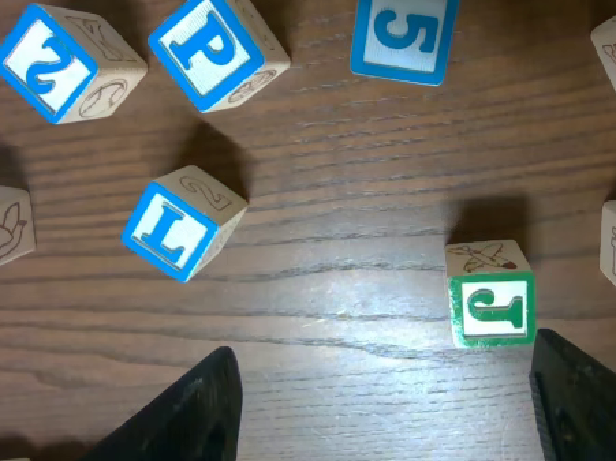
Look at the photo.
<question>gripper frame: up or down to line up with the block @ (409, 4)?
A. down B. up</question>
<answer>B. up</answer>
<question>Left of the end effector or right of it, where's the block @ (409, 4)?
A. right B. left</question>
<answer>A. right</answer>
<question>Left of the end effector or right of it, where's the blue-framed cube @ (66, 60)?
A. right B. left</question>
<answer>B. left</answer>
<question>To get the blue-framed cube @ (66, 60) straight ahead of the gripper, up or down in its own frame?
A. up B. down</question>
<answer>A. up</answer>
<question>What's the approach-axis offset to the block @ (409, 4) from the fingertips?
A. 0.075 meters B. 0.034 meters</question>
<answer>A. 0.075 meters</answer>
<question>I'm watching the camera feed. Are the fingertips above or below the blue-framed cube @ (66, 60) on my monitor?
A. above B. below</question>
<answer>B. below</answer>
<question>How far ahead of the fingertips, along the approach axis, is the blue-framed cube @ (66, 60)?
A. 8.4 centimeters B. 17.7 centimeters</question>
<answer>A. 8.4 centimeters</answer>
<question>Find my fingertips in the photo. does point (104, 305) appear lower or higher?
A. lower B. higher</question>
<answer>B. higher</answer>
